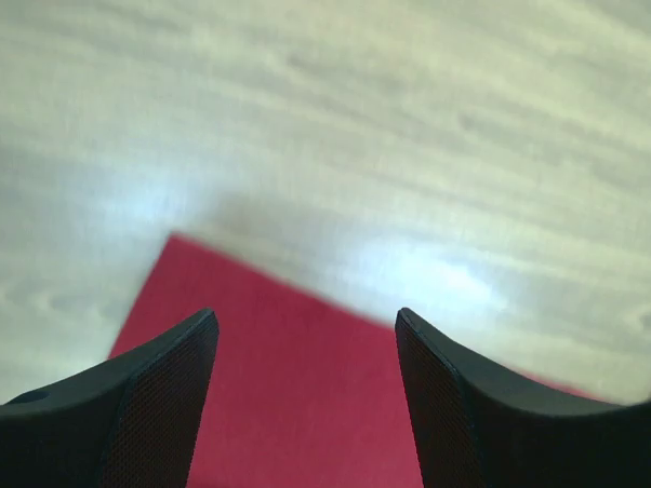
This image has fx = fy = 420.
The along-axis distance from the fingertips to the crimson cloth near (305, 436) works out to 0.6 centimetres.
